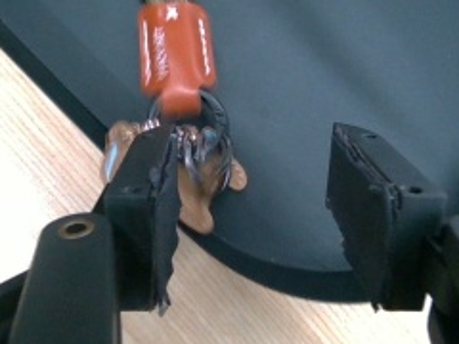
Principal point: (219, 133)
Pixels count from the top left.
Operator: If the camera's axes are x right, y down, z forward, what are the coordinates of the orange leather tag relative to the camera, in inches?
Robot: (-0.6, -0.9, 5.9)
